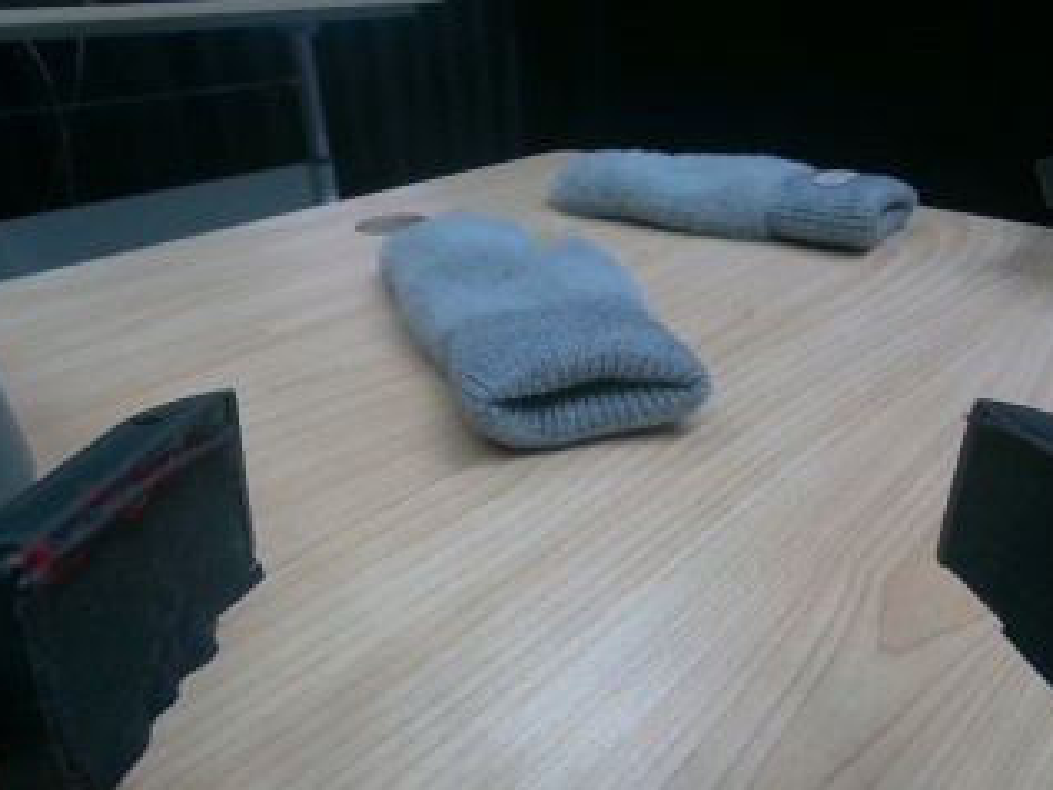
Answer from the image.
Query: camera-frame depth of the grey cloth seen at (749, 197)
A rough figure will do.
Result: Approx. 42 cm
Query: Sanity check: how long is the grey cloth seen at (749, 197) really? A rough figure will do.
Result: Approx. 22 cm
